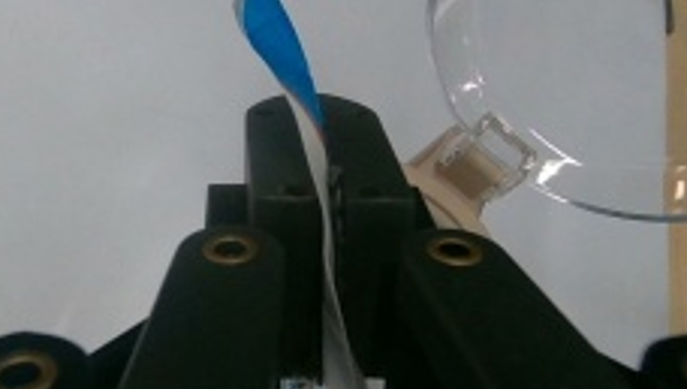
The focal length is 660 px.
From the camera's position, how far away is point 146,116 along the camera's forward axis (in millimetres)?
250

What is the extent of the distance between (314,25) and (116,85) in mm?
93

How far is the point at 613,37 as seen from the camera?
13.69 inches

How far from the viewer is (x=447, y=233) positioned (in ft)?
0.281

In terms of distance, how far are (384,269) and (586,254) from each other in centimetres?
23.0

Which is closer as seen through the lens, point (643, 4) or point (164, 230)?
point (164, 230)

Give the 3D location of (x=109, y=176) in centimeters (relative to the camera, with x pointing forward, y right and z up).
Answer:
(23.7, -8.8, 0.7)

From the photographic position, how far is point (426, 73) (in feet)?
0.990

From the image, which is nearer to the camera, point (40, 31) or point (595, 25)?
point (40, 31)

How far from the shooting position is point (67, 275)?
0.727 feet

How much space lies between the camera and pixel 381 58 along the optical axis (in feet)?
0.970

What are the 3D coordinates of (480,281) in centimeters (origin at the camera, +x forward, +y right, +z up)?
(7.7, 1.5, -1.0)

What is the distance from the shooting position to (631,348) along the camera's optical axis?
0.291 m

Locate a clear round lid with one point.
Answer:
(679,16)

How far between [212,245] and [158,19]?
210mm

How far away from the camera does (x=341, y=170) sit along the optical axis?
0.099 meters

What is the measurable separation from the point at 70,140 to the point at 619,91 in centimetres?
25.9

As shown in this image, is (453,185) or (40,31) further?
(40,31)
